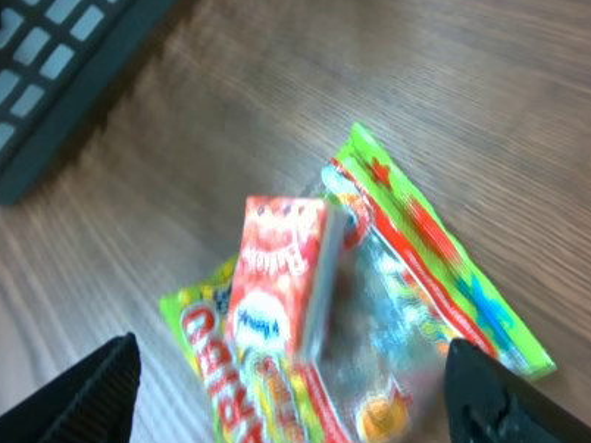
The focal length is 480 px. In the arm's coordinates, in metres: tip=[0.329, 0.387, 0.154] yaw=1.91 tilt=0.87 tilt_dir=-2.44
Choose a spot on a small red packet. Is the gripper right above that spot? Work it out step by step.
Small red packet: pixel (293, 225)
Spot straight below the gripper: (405, 365)
Gap right in the image: about -0.043 m
Gap up in the image: about 0.061 m
Image right, in the arm's axes = (cos(yaw), sin(yaw)) = (cos(1.91), sin(1.91)) = (-0.333, 0.943)
Image up, in the arm's axes = (-sin(yaw), cos(yaw)) = (-0.943, -0.333)
Move = gap right * image right + gap up * image up = -0.043 * (-0.333, 0.943) + 0.061 * (-0.943, -0.333) = (-0.043, -0.061) m
Goal = tip + move = (0.329, 0.387) + (-0.043, -0.061) = (0.286, 0.326) m
Distance to move = sqrt((-0.043)^2 + (-0.061)^2) = 0.075 m
Lined up (within 0.02 m)? 0.075 >= 0.02, so no
